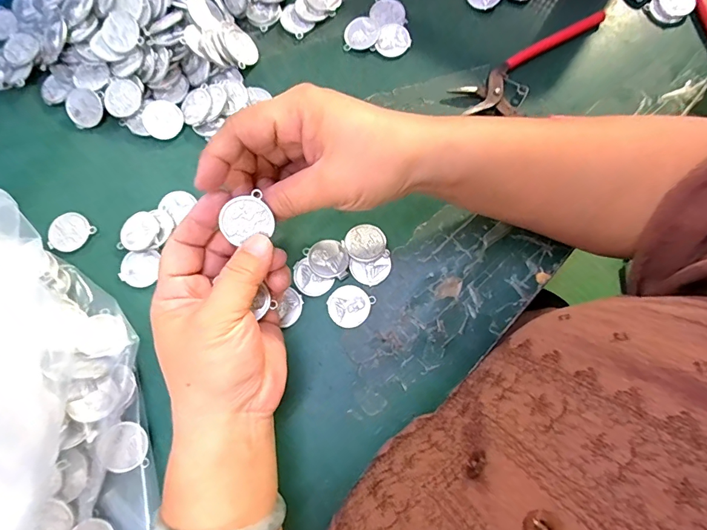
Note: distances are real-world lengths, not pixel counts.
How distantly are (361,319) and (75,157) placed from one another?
257 mm

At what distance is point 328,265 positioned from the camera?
302 millimetres

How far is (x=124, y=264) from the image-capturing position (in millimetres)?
310

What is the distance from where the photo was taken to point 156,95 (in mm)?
339

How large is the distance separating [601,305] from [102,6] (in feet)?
1.35

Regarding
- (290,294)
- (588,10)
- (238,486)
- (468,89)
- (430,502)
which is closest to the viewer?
(430,502)

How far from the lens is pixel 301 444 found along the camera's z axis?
0.902 ft

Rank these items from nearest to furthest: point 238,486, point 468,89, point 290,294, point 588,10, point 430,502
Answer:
point 430,502
point 238,486
point 290,294
point 468,89
point 588,10

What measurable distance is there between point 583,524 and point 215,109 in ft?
1.11

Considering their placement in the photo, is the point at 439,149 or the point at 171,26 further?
the point at 171,26

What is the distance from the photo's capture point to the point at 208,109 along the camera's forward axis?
0.33 meters

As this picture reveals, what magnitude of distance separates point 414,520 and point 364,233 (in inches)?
7.22

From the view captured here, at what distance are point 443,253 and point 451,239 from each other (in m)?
0.01

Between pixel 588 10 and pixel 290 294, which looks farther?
pixel 588 10

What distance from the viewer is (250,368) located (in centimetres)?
21.4

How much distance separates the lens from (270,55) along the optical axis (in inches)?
13.79

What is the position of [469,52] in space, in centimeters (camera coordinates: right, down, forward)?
(9.7, -17.7, 34.8)

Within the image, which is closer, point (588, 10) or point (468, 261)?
point (468, 261)

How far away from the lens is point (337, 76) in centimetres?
34.6

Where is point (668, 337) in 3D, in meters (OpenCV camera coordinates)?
(0.142, 0.033, 0.187)

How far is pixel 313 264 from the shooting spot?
0.994 feet

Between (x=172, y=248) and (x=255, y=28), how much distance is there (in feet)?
0.74

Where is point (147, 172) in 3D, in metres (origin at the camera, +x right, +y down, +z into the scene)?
(-0.161, -0.073, 0.333)
